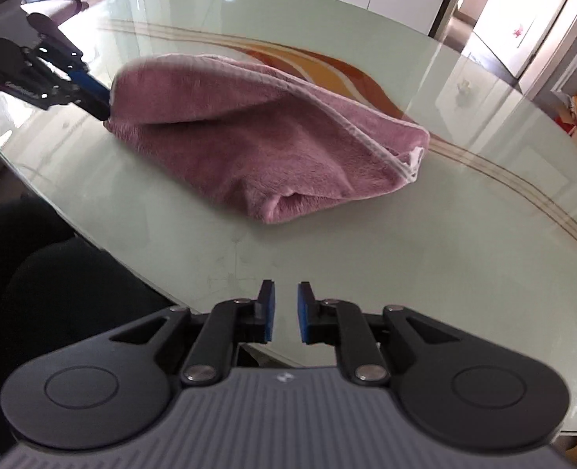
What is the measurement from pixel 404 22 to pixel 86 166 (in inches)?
69.29

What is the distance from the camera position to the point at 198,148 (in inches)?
10.37

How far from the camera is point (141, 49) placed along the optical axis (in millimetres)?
370

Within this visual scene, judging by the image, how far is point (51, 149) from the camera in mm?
272

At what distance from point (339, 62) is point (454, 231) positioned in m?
0.303

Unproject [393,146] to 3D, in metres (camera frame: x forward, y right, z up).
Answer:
(0.297, 0.117, 0.096)

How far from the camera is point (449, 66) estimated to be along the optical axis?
18.04 inches

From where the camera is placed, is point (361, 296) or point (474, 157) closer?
point (361, 296)

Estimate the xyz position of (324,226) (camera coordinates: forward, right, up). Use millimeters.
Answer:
(273, 33, 7)

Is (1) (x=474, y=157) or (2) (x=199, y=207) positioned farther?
(1) (x=474, y=157)

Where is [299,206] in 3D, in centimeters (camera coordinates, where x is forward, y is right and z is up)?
(25.0, 0.9, 2.4)

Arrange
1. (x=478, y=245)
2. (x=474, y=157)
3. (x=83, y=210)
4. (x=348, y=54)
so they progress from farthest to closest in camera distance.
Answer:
(x=348, y=54), (x=474, y=157), (x=478, y=245), (x=83, y=210)

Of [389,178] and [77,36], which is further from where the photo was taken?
[77,36]

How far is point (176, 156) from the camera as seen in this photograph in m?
0.265

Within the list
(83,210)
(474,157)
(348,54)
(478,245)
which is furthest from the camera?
(348,54)

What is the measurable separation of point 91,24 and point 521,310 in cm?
93.5

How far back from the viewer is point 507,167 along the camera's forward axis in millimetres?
354

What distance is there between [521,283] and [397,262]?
0.622 feet

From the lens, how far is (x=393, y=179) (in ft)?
0.815

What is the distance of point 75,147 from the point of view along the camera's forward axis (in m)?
0.277

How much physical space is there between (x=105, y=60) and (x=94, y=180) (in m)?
0.267

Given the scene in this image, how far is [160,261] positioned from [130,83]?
0.167 meters

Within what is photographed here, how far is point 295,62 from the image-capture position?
1.248 ft
